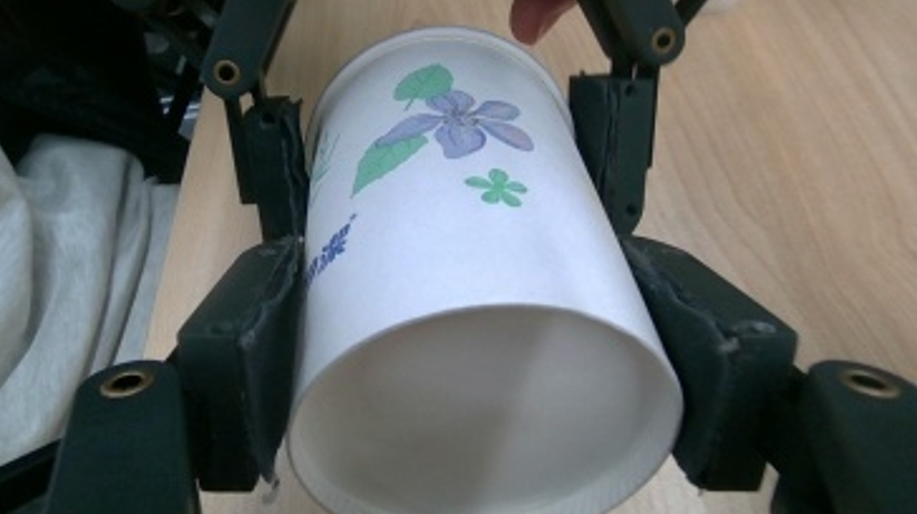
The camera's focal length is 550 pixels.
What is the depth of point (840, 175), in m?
0.228
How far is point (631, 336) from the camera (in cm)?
6.5
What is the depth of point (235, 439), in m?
0.067
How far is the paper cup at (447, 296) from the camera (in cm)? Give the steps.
Real size ≈ 4.7 cm
Edge pixels: (300, 356), (611, 230)
Size in pixels = √((611 − 300)² + (356 − 230)²) = 336 px
Distance from the camera = focal length × real size ÷ size in pixels = 550 × 4.7 ÷ 336 = 7.7 cm
